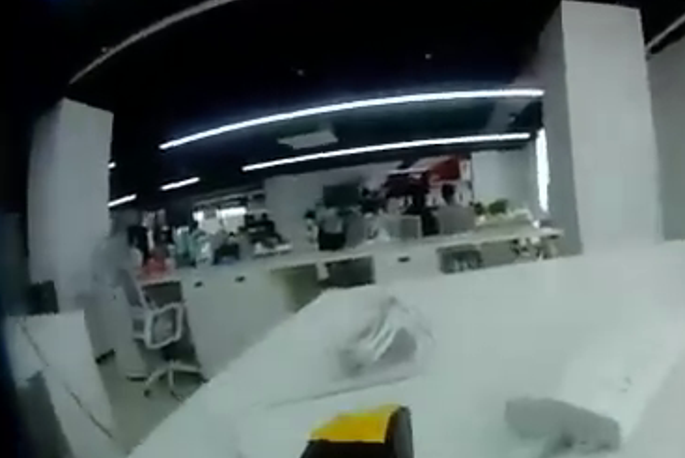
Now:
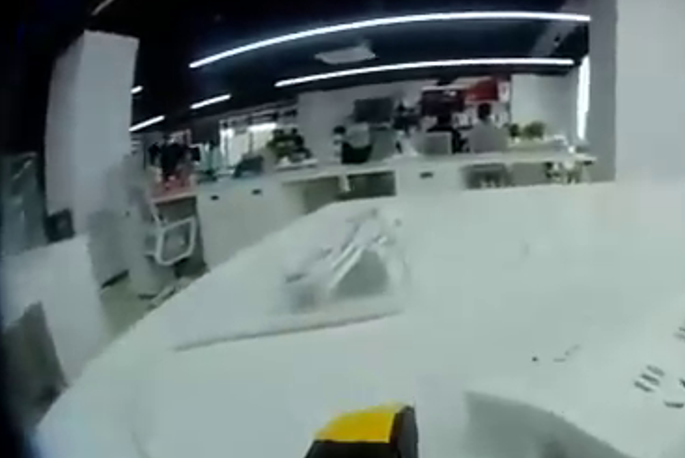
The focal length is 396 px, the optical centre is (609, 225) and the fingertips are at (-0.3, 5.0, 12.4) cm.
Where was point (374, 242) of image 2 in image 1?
[404, 323]
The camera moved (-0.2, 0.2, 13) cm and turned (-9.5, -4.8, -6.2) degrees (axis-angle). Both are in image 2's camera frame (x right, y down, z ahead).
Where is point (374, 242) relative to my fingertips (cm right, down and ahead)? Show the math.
Match in image 1: (404, 323)
Lens distortion: noticeable, but triangulation still works here
Corrected for the turn = (404, 323) rotated by (9.5, 4.8, 6.2) degrees = (443, 234)
Shift in x = 443 − 374 = 69 px
Pixels from centre = 443 − 609 = -166 px
Depth = (focal length × move right − pixels from centre × move ahead) ÷ shift = (396 × (-0.2) − (-166) × 13) ÷ 69 = (-79.2 − (-2158)) ÷ 69 = 2078.8 ÷ 69 = 30.1 cm
Right of the camera ≈ -20.5 cm
Down from the camera ≈ 1.5 cm
From the fingertips = (right, down, depth) − fingertips = (-20.5, 1.5, 30.1) − (-0.3, 5.0, 12.4) = (-20.2, -3.5, 17.7) cm
Between the fingers? no
